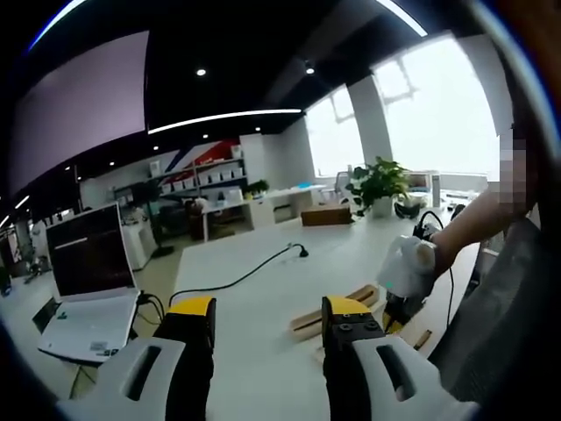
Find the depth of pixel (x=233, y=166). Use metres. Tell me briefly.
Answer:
Pixel (x=233, y=166) appears at a camera distance of 5.74 meters.
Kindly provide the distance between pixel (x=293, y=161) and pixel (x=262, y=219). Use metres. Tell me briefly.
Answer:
Pixel (x=293, y=161) and pixel (x=262, y=219) sit about 3.23 meters from each other.
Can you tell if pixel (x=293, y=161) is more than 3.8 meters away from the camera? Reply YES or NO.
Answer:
YES.
